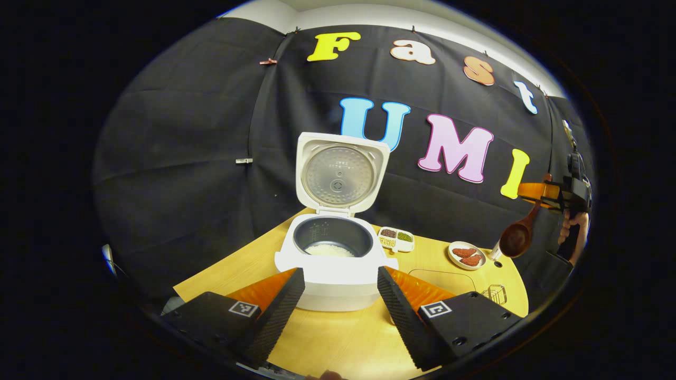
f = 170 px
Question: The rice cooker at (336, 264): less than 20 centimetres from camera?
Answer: no

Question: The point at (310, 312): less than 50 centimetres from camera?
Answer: yes

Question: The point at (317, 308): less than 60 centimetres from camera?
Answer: yes

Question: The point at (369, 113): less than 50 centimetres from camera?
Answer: no

